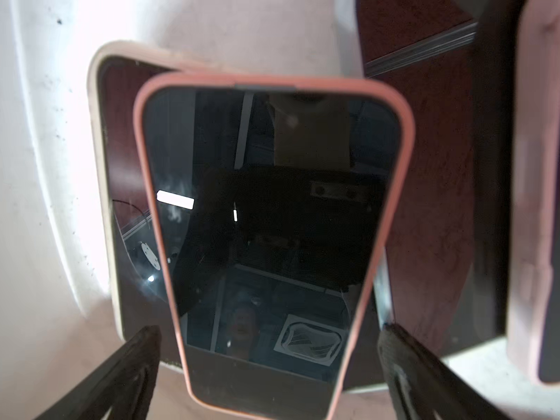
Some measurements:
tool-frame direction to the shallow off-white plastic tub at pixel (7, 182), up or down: up
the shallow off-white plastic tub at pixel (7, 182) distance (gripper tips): 5 in
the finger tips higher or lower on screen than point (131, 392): higher
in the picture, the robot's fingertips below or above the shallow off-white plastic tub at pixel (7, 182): below
